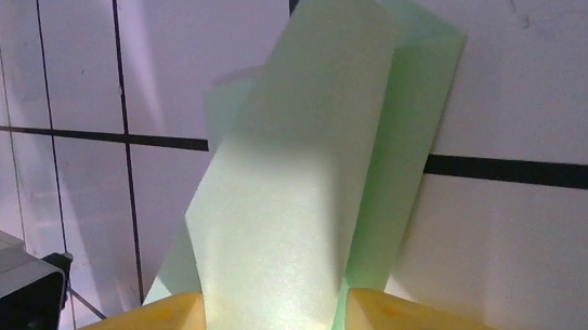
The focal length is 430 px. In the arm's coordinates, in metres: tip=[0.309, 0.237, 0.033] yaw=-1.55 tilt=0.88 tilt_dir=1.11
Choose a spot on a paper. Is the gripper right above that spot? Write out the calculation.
Paper: at (297, 216)
Going straight down, the gripper lands at: (273, 313)
Gap right in the image ≈ 0.007 m
Gap up in the image ≈ 0.023 m
Image right, in the arm's axes = (cos(yaw), sin(yaw)) = (cos(-1.55), sin(-1.55)) = (0.021, -1.000)
Image up, in the arm's axes = (-sin(yaw), cos(yaw)) = (1.000, 0.021)
Move = gap right × image right + gap up × image up = 0.007 × (0.021, -1.000) + 0.023 × (1.000, 0.021) = (0.023, -0.007) m
New position = tip + move = (0.309, 0.237) + (0.023, -0.007) = (0.332, 0.230) m
Distance to move = √(0.023² + (-0.007)²) = 0.024 m
Lined up (within 0.02 m)? 0.024 ≥ 0.02, so no
